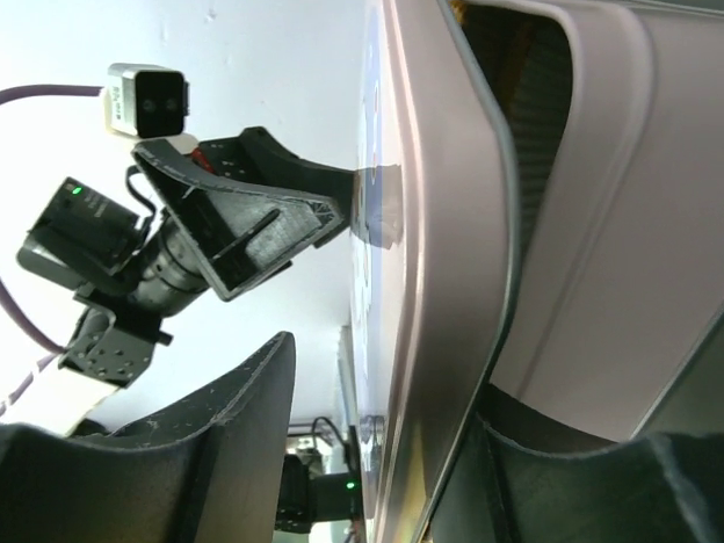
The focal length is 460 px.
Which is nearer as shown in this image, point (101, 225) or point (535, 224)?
point (535, 224)

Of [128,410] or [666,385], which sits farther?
[128,410]

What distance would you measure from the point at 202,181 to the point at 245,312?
616 millimetres

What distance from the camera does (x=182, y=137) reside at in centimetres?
30.2

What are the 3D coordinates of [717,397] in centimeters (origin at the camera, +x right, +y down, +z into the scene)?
(8.5, 3.0, 10.7)

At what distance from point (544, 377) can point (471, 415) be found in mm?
46

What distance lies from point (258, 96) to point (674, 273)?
23.99 inches

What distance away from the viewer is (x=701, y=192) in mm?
91

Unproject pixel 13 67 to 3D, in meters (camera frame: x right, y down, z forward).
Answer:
(-0.431, -0.252, 0.561)

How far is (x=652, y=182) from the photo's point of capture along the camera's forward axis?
8.9 centimetres

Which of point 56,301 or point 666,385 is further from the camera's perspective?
point 56,301

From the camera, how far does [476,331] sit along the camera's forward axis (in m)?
0.077

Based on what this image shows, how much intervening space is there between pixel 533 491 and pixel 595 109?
0.220 feet

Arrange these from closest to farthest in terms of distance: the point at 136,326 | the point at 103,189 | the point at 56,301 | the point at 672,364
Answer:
the point at 672,364
the point at 136,326
the point at 103,189
the point at 56,301

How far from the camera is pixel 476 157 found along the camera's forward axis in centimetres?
7.3

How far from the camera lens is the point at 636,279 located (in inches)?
4.00

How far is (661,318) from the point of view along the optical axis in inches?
4.25

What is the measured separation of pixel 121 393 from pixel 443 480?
99.1cm

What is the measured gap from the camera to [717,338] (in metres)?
0.107

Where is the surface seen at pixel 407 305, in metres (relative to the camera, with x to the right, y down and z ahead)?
(0.008, 0.006, 0.076)

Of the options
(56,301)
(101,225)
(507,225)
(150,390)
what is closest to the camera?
(507,225)

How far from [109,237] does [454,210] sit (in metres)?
0.307

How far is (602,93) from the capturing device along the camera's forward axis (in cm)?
8.1
